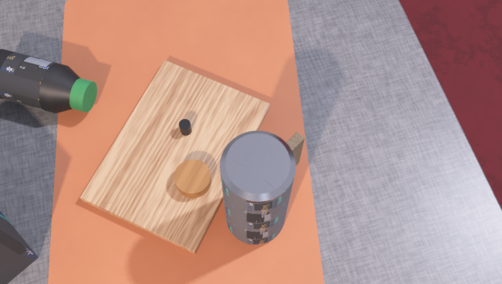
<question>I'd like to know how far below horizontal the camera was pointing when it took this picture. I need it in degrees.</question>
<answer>66°</answer>
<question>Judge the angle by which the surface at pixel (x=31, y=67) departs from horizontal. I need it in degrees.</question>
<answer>9°</answer>
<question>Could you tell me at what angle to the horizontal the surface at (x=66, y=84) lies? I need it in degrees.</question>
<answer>29°</answer>
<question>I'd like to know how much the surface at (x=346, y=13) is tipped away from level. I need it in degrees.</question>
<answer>0°</answer>
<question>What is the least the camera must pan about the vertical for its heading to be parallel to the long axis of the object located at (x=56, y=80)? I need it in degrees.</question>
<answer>75°</answer>
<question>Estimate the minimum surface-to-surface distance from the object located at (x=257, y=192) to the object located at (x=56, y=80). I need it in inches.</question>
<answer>6 inches</answer>
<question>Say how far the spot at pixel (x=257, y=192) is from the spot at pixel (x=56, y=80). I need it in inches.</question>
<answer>10 inches</answer>
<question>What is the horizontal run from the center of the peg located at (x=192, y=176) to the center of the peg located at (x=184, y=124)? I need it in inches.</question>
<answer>2 inches</answer>
